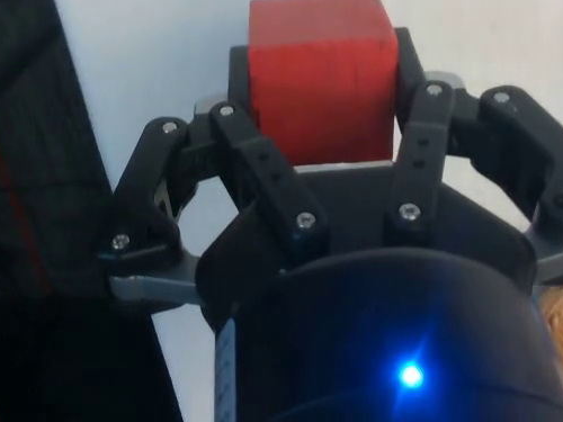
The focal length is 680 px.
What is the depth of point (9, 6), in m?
1.247
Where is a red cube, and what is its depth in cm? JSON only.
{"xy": [324, 72], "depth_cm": 19.5}
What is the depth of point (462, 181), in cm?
40.4
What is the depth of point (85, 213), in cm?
148.2
